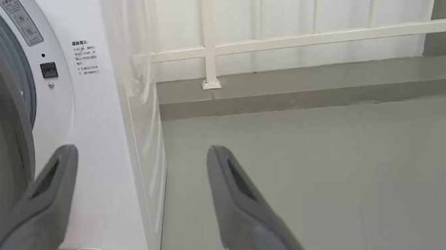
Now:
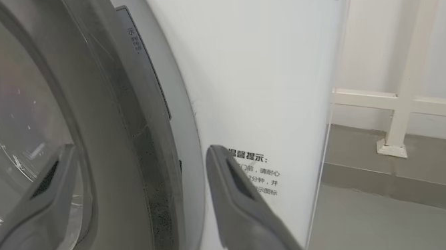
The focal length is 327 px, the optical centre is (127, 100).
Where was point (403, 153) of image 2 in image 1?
[218, 85]
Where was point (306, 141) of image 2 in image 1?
[92, 24]
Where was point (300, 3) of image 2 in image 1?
out of view
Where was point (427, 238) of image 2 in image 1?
[240, 131]
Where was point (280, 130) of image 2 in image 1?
[81, 22]
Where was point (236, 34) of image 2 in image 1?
out of view
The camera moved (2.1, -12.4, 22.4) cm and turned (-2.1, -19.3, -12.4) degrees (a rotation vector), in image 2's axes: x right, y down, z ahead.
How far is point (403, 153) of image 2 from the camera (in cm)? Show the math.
Match in image 1: (218, 85)
Lens distortion: too large to triangulate
Depth ≈ 83.2 cm
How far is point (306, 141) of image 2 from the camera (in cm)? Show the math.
Match in image 1: (92, 24)
Lens distortion: small
Without the rotation = (92, 24) rotated by (2.1, 19.3, 12.4) degrees = (222, 15)
Disparity in y = 15 - 141 = -126 px
Pixels from centre = 15 - 100 = -85 px
Depth = (focal length × move down - pixels from centre × move ahead) / disparity = (327 × (-12.4) - (-85) × 22.4) / (-126) = (-4054.8 - (-1904)) / (-126) = -2150.8 / (-126) = 17.1 cm
